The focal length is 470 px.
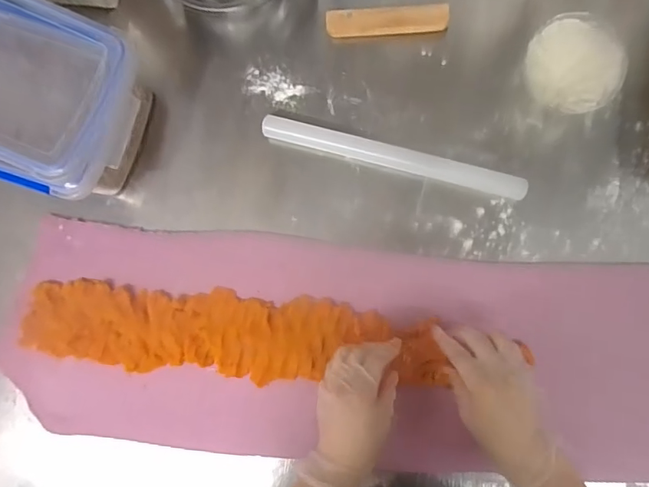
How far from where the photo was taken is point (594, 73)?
20.29 inches

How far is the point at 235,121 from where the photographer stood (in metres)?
0.608

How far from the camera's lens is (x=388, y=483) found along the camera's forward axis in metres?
0.548

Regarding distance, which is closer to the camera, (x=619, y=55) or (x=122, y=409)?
(x=619, y=55)

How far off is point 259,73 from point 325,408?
1.351 feet

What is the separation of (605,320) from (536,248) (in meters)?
0.117

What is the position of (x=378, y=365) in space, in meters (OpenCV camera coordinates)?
(0.057, 0.125, 0.474)

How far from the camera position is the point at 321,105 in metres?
0.595

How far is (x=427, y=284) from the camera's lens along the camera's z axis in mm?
564

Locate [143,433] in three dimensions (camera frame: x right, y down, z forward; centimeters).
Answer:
(-21.5, 23.0, 57.9)

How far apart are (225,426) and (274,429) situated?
0.194 ft

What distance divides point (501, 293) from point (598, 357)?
0.137m

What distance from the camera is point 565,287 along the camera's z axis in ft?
1.756

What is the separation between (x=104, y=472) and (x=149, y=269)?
0.283 m

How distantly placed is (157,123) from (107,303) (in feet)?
0.818

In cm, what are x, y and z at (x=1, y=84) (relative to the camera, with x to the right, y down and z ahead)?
(-35.0, -17.3, 55.3)

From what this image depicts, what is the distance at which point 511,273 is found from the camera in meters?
0.546

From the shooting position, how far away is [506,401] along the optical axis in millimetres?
433

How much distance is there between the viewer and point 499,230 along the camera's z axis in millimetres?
552

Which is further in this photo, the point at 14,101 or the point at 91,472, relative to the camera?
the point at 91,472
